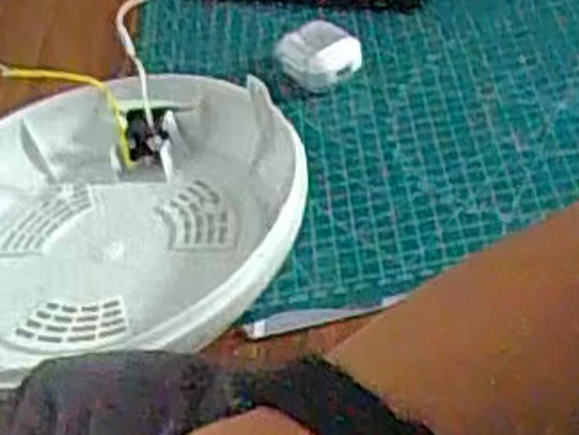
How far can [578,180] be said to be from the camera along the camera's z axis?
0.510 m

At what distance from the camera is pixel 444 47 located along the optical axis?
60.6 centimetres

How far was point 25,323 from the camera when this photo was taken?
1.648 ft

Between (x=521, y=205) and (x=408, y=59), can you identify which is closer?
(x=521, y=205)

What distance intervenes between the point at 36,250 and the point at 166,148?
0.270 ft

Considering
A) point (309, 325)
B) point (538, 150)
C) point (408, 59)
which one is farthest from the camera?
point (408, 59)

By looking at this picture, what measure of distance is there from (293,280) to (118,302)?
0.261 ft

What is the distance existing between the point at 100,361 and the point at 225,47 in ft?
1.040

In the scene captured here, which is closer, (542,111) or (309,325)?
(309,325)

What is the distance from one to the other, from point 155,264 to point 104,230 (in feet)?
0.140

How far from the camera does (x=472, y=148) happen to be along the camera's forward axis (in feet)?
1.782

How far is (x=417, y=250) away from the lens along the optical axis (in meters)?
0.498

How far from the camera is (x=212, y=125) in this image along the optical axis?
1.866ft

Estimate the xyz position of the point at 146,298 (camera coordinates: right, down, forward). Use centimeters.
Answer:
(-6.4, 3.7, 49.7)

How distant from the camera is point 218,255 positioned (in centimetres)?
50.5

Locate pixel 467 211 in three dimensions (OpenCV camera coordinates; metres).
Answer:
(0.086, -0.003, 0.506)

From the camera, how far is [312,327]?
47.1cm

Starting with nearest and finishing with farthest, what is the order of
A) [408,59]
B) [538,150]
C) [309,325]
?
1. [309,325]
2. [538,150]
3. [408,59]

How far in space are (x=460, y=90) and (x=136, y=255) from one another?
195mm

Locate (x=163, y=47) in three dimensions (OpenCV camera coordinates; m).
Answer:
(-0.080, -0.108, 0.680)

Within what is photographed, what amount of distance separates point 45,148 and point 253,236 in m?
0.147

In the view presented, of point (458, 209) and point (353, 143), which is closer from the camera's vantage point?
point (458, 209)

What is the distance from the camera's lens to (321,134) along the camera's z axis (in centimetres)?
56.8
